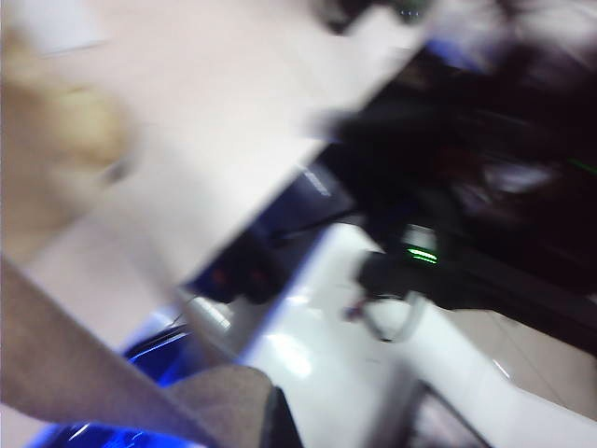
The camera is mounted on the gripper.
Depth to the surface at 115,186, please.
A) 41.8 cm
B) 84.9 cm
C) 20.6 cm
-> A) 41.8 cm
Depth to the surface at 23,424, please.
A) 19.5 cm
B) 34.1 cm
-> B) 34.1 cm
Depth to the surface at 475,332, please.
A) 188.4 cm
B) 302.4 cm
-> A) 188.4 cm
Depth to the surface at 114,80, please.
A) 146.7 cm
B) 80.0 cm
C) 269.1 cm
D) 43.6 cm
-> D) 43.6 cm
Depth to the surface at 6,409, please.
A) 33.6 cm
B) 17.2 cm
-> A) 33.6 cm
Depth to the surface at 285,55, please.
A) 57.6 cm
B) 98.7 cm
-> A) 57.6 cm
